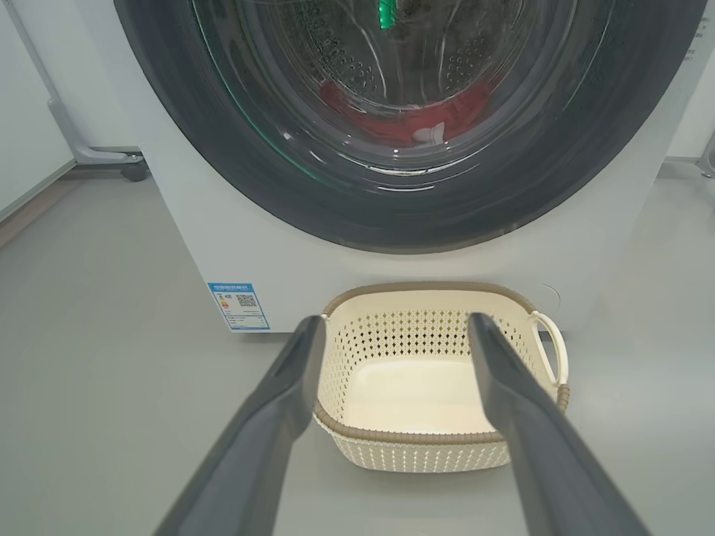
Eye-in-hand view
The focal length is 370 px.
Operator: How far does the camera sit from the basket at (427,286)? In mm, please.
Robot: 521
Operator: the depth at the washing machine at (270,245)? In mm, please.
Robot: 510
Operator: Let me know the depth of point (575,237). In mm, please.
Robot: 458
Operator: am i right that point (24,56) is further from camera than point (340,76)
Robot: yes
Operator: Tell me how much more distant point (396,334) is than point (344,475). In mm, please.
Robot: 100
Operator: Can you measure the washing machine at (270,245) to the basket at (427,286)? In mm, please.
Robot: 226
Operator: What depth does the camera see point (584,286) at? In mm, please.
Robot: 509
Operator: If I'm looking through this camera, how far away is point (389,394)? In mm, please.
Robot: 546
